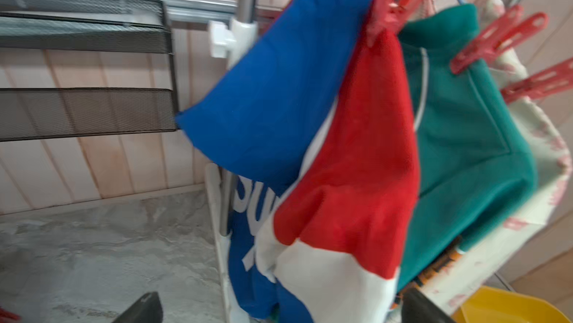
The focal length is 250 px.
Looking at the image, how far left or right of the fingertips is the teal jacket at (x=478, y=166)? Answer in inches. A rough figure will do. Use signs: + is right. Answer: 5
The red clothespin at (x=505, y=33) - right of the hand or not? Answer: Yes.
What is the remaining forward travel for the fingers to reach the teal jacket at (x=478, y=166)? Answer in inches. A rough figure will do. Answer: 3
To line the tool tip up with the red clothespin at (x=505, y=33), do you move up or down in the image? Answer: up
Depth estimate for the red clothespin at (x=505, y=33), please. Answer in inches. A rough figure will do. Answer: 7
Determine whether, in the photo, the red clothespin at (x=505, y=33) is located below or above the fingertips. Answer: Above.
